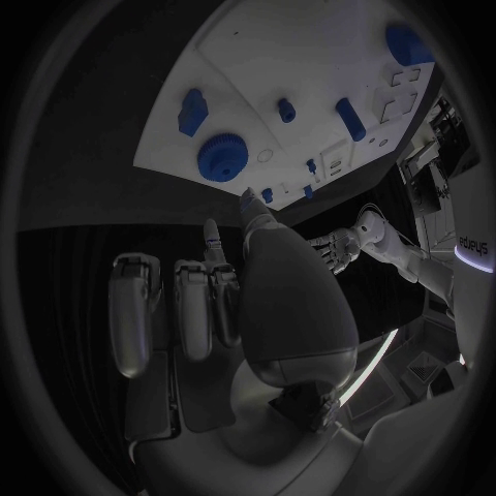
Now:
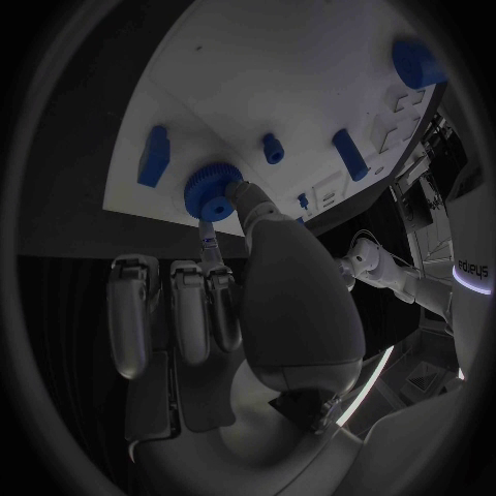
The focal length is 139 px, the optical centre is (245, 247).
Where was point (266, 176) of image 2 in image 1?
[279, 137]
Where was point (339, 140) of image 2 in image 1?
[341, 107]
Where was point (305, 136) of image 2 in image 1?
[312, 103]
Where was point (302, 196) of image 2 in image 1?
[310, 162]
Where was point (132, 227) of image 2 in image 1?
[156, 187]
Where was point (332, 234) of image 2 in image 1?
[339, 208]
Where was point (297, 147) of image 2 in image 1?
[306, 111]
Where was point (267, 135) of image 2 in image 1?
[282, 100]
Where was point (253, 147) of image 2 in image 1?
[270, 109]
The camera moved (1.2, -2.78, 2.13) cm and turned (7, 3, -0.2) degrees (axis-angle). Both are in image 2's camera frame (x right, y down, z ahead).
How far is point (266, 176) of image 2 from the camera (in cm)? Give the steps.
Match in image 1: (279, 137)
Lens distortion: too large to triangulate
Estimated depth ≈ 13.0 cm
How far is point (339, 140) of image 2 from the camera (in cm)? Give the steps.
Match in image 1: (341, 107)
Lens distortion: too large to triangulate
Estimated depth ≈ 9.3 cm
